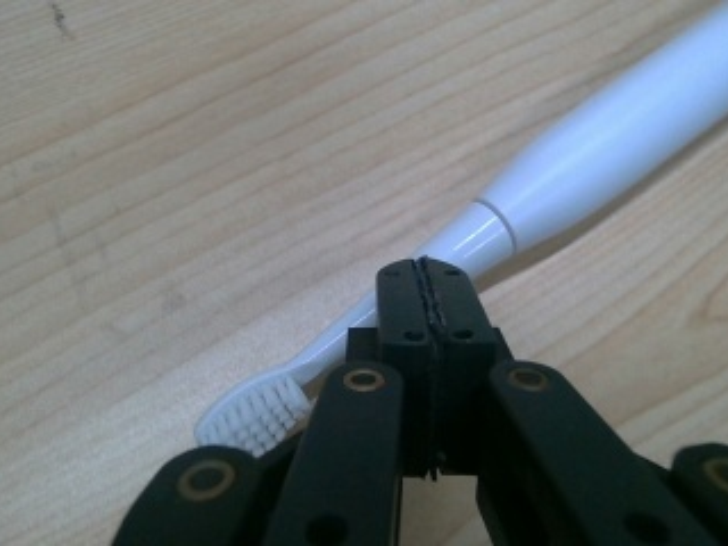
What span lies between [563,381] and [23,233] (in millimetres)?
136

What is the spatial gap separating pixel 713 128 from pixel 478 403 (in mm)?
120

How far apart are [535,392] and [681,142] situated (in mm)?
103

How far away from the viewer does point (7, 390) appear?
11.9cm

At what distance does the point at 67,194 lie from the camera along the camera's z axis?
13.4cm

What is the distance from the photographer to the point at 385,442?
0.06 m

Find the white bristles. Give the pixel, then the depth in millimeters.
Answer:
(255,415), 94 millimeters

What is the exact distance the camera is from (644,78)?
0.436ft

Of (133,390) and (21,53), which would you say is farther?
(21,53)

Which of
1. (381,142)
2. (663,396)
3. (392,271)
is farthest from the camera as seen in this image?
(381,142)

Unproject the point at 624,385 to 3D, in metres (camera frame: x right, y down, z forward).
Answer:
(0.063, 0.027, 0.119)

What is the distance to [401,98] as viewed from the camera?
14.3 cm

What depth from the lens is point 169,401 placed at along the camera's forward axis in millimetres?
118

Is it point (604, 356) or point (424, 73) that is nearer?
point (604, 356)

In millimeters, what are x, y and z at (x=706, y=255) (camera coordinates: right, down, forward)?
(90, -5, 129)

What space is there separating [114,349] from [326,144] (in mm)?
77

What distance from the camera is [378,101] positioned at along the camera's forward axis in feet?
0.47

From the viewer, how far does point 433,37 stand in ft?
0.49
